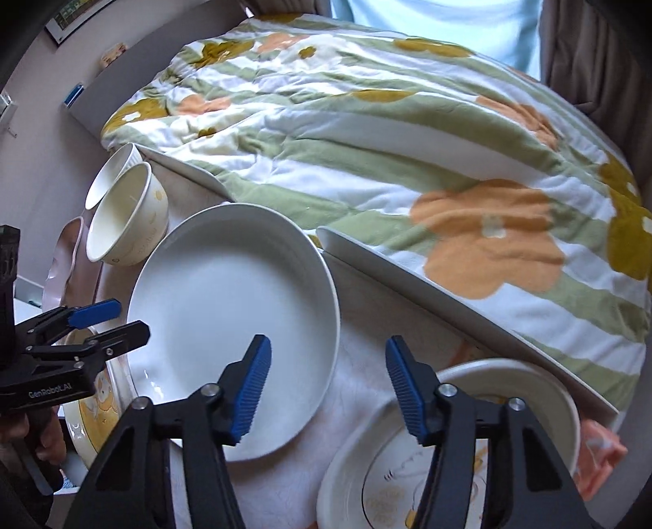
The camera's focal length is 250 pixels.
- distance from the duck plate at (411, 480) to the spot at (136, 387): 21 centimetres.
- range to the spot at (287, 306): 17 centimetres.
- how much farther the spot at (189, 335) is than the duck plate at (411, 480): 6 centimetres.
- the spot at (157, 101) distance from lens: 64 centimetres.
- farther from lens, the spot at (136, 387) or the spot at (465, 217): The spot at (465, 217).
